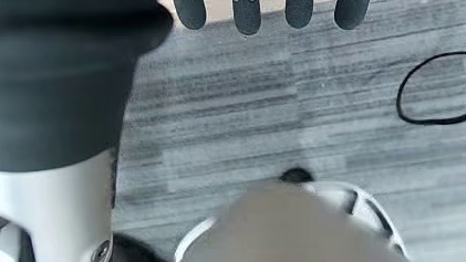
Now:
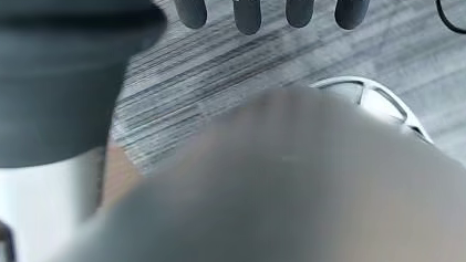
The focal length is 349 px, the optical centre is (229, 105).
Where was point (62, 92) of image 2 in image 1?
on the gripper
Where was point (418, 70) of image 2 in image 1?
[386, 177]
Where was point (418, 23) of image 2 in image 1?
[397, 132]
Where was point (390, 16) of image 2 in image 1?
[371, 117]
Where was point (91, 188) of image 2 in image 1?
on the gripper
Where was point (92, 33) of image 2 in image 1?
on the gripper
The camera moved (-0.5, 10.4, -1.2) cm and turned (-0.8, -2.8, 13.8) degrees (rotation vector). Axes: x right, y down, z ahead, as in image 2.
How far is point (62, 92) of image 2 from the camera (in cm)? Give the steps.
Same point in image 1: it moves with the camera, so can't triangulate
Depth ~ 5.3 cm
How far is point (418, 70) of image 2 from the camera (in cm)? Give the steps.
Same point in image 1: (386, 177)
Lens distortion: small
Corrected for the turn = (386, 177) rotated by (0.8, 2.8, -13.8) degrees = (419, 131)
Shift in y = 131 - 70 = 61 px
Pixels from centre = 131 - 105 = 26 px
Depth = (focal length * move down - pixels from centre * move ahead) / shift = (349 * 10.4 - 26 * (-1.2)) / 61 = (3629.6 - (-31.2)) / 61 = 3660.8 / 61 = 60.0 cm
